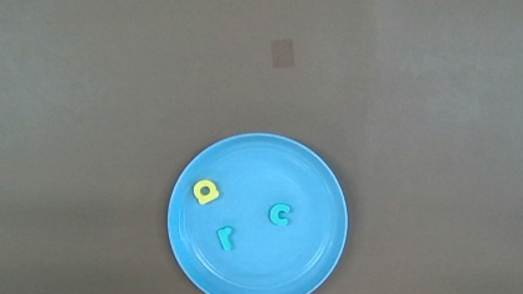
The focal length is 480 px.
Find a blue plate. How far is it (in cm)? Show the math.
Pixel: (257, 207)
Edges: (168, 221), (347, 221)
Span in the image = 347 − 168 = 179 px
Physical span ≈ 19.6 cm
Depth = focal length × physical span / span in the image = 480 × 19.6 / 179 = 52.6 cm
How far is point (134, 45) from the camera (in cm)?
51.8
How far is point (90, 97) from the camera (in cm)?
52.6
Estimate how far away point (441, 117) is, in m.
0.540
